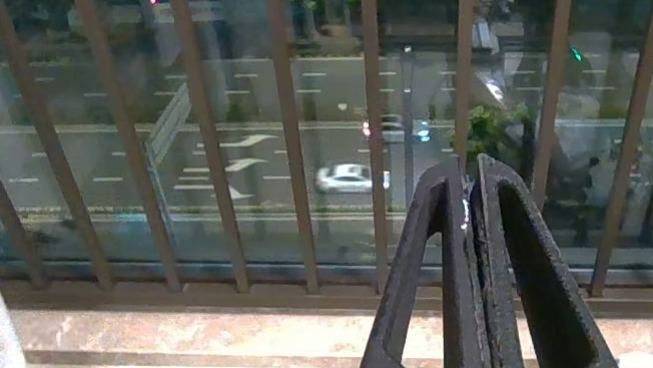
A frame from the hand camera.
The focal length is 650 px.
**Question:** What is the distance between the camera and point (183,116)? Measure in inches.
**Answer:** 40.5

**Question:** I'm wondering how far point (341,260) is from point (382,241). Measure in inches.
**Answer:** 4.5

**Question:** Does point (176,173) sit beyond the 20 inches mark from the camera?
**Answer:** yes

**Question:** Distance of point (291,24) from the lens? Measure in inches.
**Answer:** 35.7

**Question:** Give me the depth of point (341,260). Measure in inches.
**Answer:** 46.6

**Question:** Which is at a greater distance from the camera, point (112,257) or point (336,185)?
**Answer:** point (112,257)

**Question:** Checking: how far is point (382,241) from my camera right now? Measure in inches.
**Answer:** 43.3

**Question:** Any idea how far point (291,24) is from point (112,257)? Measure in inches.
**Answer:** 23.8

